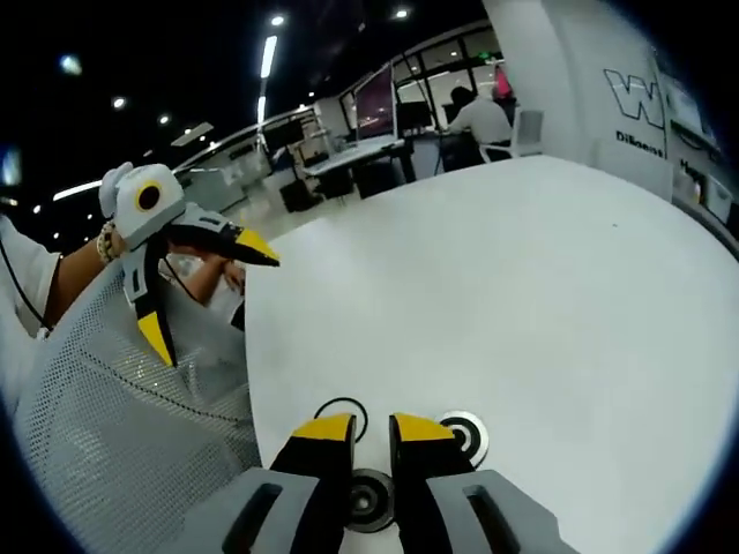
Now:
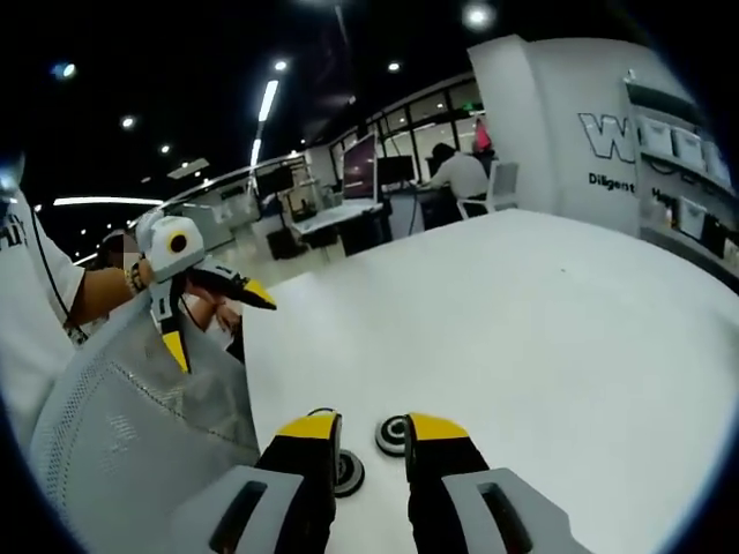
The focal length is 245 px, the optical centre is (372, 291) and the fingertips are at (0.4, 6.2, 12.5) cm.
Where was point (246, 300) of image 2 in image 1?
[243, 258]
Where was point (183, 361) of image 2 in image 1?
[164, 352]
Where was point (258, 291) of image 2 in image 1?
[254, 244]
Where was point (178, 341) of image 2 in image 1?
[157, 326]
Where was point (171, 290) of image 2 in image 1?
[146, 257]
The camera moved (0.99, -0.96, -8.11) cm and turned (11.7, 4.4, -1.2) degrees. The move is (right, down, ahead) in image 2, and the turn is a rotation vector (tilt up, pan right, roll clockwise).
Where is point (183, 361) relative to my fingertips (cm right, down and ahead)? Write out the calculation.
In image 1: (164, 352)
Lens distortion: too large to triangulate
Depth by eye ≈ 17.7 cm
Right of the camera ≈ -18.4 cm
Down from the camera ≈ 6.9 cm
Offset = (right, down, depth) - fingertips = (-18.4, 6.9, 17.7) - (0.4, 6.2, 12.5) = (-18.8, 0.7, 5.2) cm
If I closed now, would that point be between the fingertips? no
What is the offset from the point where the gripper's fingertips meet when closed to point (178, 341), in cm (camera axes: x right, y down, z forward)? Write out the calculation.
In image 1: (157, 326)
Lens distortion: too large to triangulate
Depth by eye ≈ 18.6 cm
Right of the camera ≈ -19.7 cm
Down from the camera ≈ 5.1 cm
Offset = (right, down, depth) - fingertips = (-19.7, 5.1, 18.6) - (0.4, 6.2, 12.5) = (-20.1, -1.1, 6.1) cm
If I closed now, would that point be between the fingertips? no
